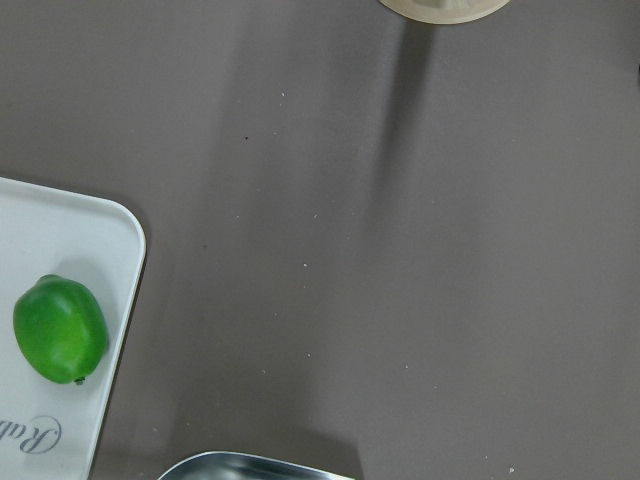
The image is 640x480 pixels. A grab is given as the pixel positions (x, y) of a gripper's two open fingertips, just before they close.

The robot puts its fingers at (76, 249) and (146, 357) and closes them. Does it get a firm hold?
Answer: No

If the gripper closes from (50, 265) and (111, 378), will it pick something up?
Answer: Yes

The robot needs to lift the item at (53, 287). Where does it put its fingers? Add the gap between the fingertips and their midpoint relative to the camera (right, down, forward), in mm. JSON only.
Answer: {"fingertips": [[33, 380], [108, 271]], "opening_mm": 88, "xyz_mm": [-171, 60, 316]}

